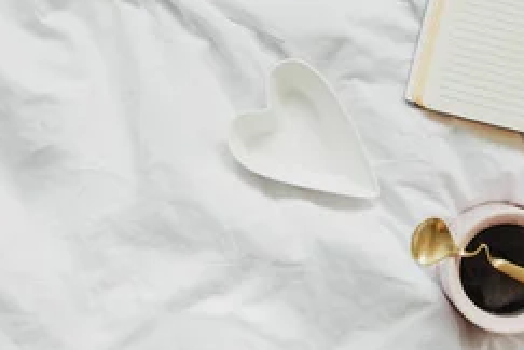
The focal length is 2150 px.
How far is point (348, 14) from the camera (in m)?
1.48
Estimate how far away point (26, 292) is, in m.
1.41
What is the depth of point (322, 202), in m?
1.46
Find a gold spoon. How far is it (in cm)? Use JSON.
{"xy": [447, 247], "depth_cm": 142.0}
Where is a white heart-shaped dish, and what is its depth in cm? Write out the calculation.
Pixel: (302, 137)
Edges: (268, 106), (374, 197)
Size in the image = √((374 - 268)² + (197 - 106)²) = 140 px
True size ≈ 9.4 cm
Depth = focal length · true size / size in the image = 2150 · 9.4 / 140 = 144.4 cm
